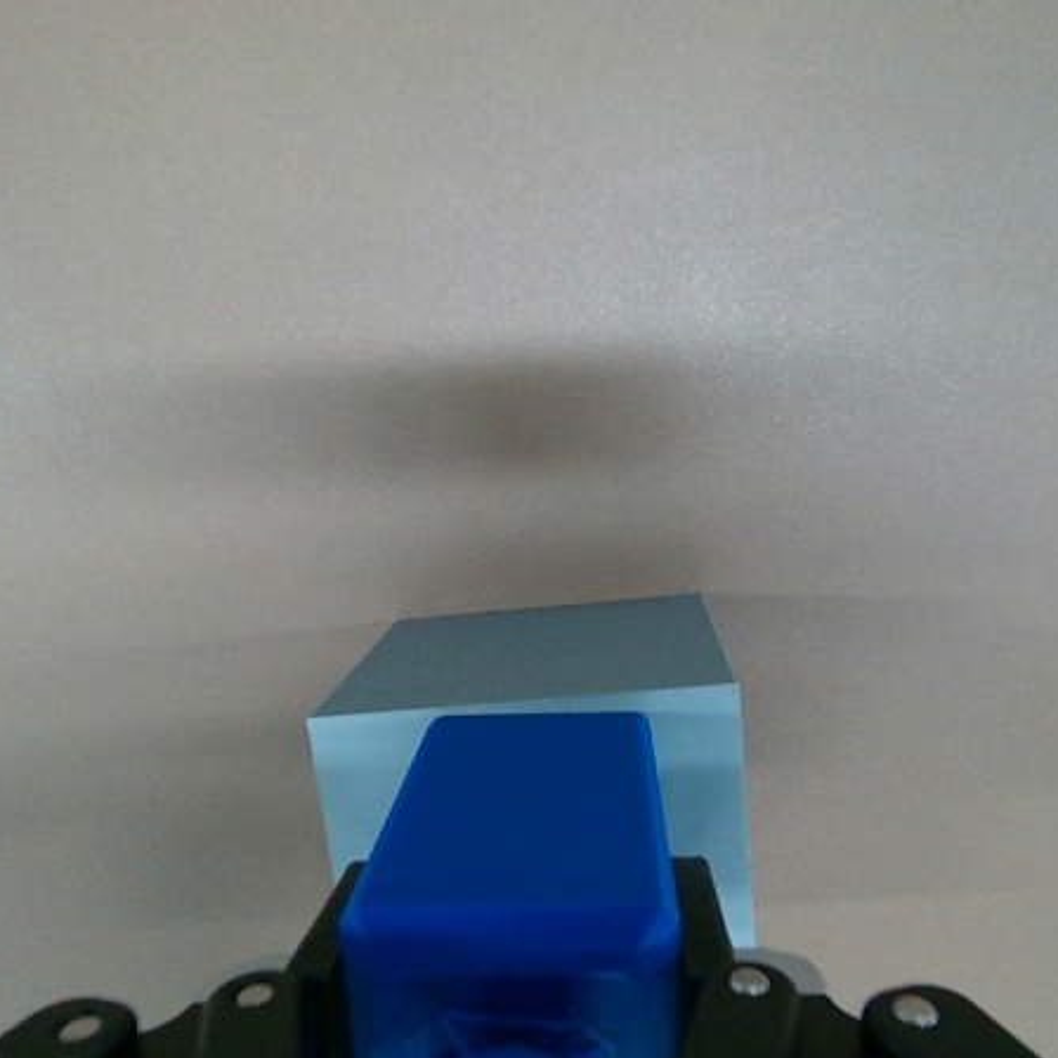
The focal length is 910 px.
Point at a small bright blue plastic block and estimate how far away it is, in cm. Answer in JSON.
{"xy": [511, 926], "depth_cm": 12.2}
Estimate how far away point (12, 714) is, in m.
0.27
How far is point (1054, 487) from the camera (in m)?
0.25
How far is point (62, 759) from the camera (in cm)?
27.7
